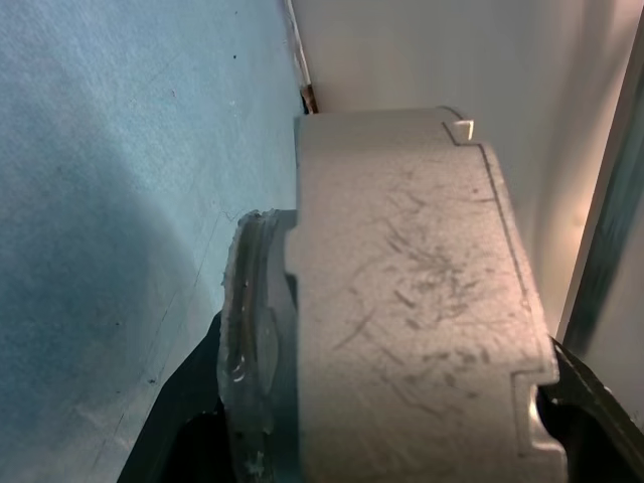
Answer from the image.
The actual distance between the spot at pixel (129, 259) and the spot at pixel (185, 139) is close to 9 cm.
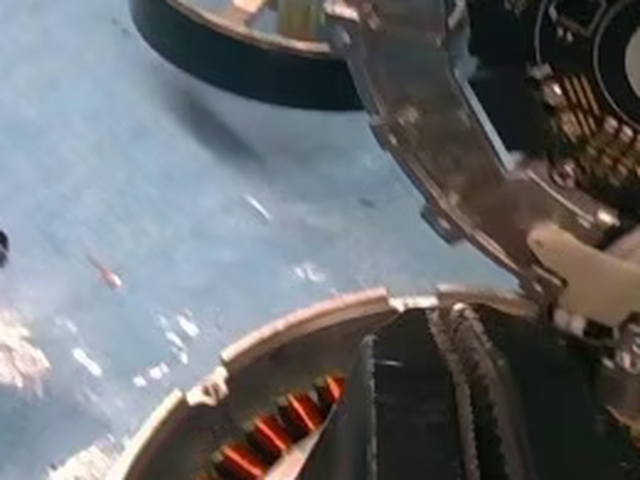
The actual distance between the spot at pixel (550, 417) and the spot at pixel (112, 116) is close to 20 cm.
